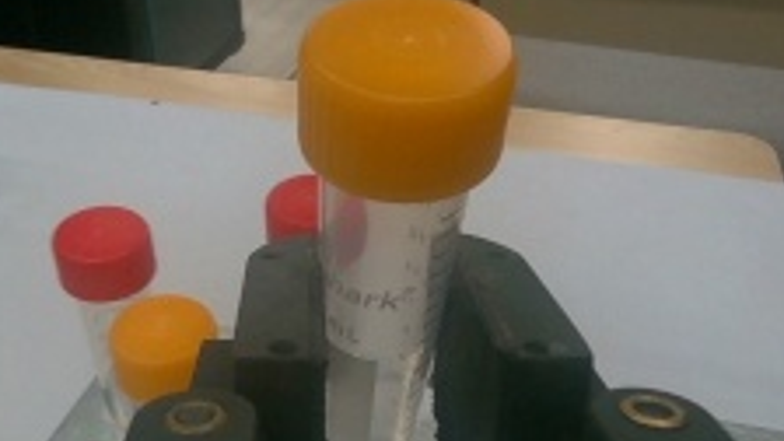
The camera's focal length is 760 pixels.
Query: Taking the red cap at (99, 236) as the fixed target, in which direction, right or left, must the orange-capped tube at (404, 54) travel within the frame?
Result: left
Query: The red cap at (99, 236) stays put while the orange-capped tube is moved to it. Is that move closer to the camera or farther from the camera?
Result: farther
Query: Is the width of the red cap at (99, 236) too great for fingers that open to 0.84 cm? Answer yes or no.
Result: yes
